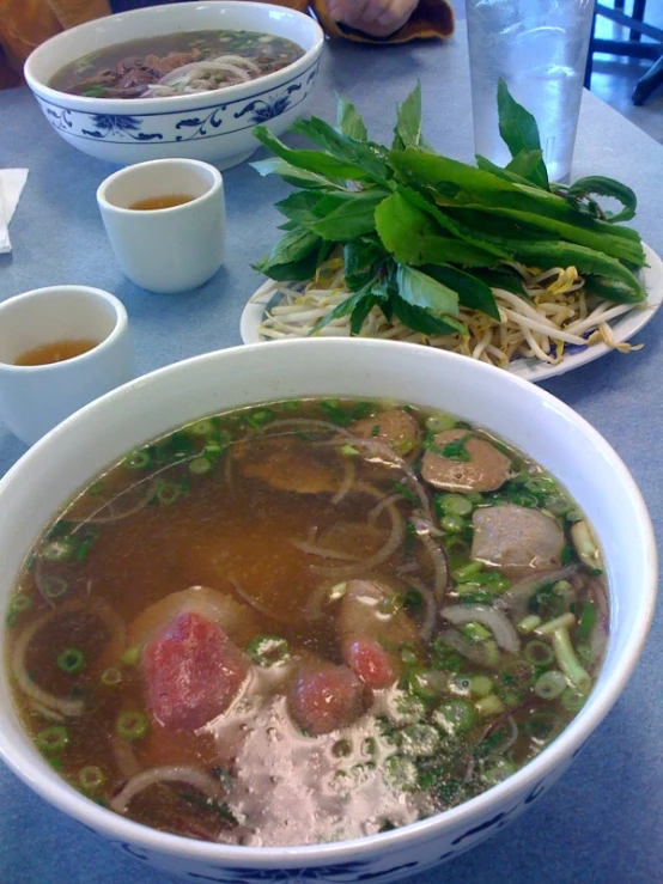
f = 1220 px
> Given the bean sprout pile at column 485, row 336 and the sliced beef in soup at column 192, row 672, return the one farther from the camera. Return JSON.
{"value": "bean sprout pile"}
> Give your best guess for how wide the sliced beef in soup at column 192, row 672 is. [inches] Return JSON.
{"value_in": 1.4}
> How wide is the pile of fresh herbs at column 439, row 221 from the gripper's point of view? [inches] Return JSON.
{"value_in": 7.0}
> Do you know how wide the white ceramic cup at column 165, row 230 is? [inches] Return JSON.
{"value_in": 2.9}
